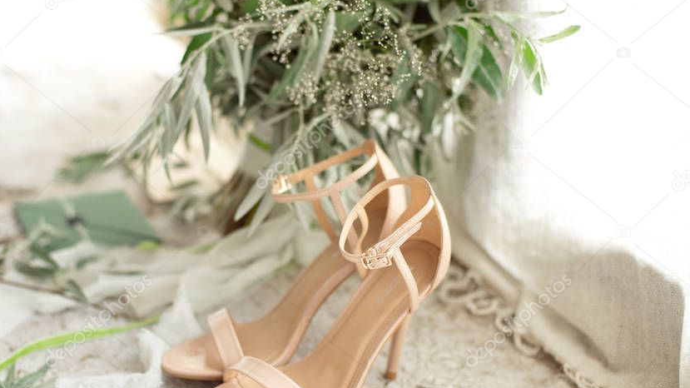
What's the depth to the nude high heel sandal @ column 349, row 334 in cm? Reply in plain English.
The depth is 96.3 centimetres.

Seen from the camera, which is farther off, the green card or the green foliage sprig @ column 4, row 387? Reply in plain English.
Farther: the green card

Distance from the leather ankle strap @ column 396, row 237 to the nude high heel sandal @ column 349, row 334 in cm? Reply in plain English.
Estimated: 12.6 centimetres.

